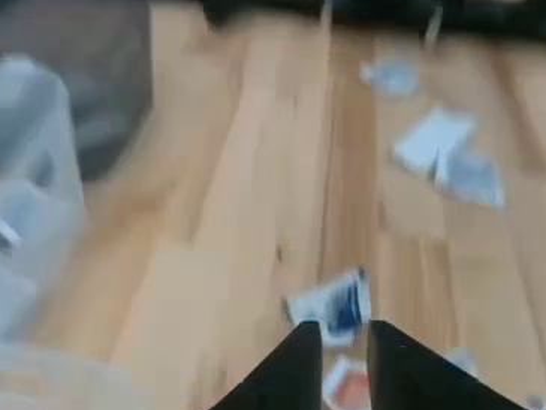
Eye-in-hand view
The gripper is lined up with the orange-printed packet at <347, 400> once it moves 1 cm to the right and 8 cm down.
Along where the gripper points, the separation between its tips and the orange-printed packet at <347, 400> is 10 cm.
